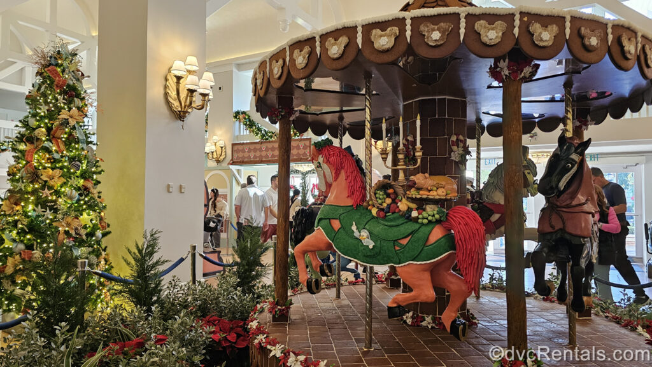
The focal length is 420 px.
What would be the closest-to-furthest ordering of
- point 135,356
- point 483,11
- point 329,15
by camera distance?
point 483,11 < point 135,356 < point 329,15

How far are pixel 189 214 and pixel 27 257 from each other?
8.73 ft

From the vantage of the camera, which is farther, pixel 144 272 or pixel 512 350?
pixel 144 272

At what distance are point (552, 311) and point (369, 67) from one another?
326 centimetres

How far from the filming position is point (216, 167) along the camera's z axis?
47.4 ft

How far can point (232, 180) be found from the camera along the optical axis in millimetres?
14352

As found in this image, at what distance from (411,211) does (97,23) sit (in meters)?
12.6

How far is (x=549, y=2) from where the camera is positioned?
34.4 ft

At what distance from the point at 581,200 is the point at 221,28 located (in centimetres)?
1481

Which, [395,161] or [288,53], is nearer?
[288,53]

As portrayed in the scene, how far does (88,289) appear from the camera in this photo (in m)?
3.38

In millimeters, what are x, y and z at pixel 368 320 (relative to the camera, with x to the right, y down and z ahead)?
(328, 1066, 3285)

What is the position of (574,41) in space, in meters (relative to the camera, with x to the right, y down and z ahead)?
(1.55, -0.89, 2.64)

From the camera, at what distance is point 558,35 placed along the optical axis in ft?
8.61

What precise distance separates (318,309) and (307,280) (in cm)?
81

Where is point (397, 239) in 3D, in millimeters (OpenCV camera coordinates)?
(542, 424, 3207)

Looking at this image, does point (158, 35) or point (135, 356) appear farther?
point (158, 35)

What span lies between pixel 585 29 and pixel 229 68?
47.8 ft

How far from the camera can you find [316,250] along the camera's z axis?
3.88 metres

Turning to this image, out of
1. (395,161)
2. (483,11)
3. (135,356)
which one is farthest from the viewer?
(395,161)

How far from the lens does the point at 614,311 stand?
429 centimetres

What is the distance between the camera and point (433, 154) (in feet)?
13.8

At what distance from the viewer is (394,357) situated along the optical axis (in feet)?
10.4
